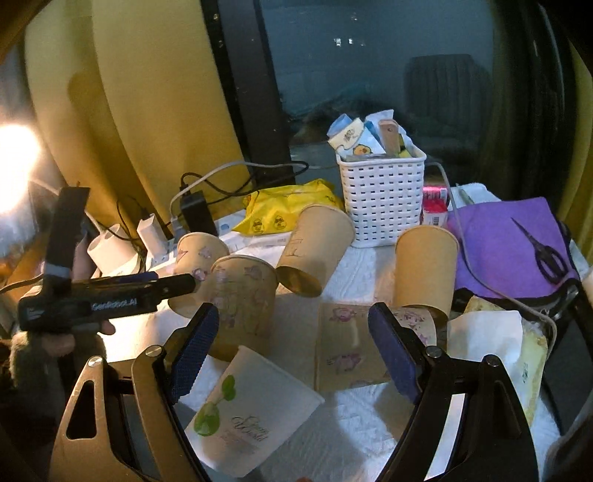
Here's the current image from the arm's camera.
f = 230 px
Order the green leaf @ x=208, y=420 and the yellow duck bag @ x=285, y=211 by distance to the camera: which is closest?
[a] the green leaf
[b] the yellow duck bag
a
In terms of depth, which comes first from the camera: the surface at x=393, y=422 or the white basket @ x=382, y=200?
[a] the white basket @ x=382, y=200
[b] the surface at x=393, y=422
b
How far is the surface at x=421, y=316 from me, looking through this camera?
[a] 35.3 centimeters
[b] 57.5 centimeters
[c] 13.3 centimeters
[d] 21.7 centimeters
c
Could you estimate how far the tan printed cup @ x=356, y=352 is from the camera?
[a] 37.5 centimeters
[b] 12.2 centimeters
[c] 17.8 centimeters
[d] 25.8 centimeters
b
